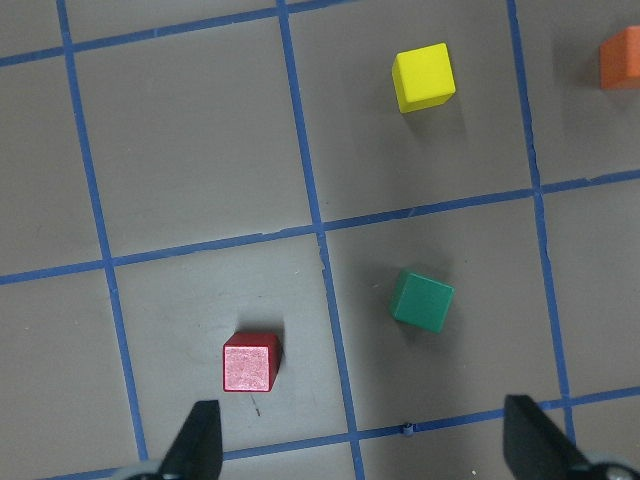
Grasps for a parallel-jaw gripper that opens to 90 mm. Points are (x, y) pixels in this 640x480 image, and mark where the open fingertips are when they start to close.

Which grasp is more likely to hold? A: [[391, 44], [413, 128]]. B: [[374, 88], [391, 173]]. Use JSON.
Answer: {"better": "A", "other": "misses"}

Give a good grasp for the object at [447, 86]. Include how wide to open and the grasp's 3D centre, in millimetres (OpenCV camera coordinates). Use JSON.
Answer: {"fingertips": [[416, 39], [424, 125]], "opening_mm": 89, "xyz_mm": [101, -165, 480]}

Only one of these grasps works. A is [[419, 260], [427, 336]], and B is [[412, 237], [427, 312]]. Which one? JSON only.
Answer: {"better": "A", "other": "finger_hits_object"}

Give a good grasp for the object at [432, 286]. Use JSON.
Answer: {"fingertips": [[386, 287], [450, 309]]}

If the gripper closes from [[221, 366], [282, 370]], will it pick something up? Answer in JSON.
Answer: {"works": true}

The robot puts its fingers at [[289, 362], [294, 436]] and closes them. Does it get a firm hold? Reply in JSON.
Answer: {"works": false, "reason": "misses"}

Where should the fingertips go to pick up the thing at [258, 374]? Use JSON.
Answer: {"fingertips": [[219, 360], [287, 359]]}

